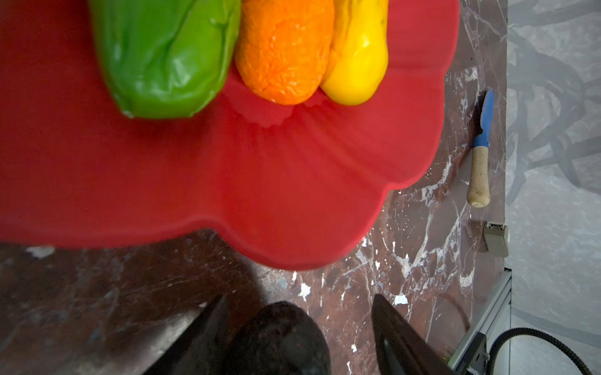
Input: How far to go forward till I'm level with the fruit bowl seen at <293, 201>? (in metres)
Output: 0.021 m
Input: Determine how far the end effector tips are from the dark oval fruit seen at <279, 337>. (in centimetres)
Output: 1.6 cm
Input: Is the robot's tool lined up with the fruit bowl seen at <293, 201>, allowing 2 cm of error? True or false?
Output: False
